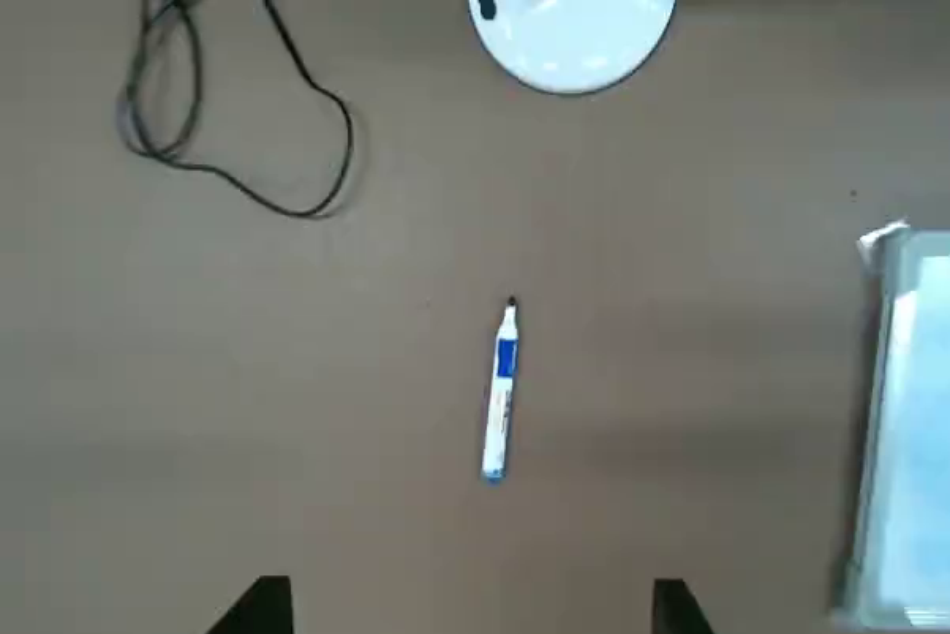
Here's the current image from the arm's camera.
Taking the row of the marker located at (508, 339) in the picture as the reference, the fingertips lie below it.
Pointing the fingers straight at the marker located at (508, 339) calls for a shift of 0.003 metres to the right and 0.049 metres up.
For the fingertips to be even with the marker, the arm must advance 0.296 metres.
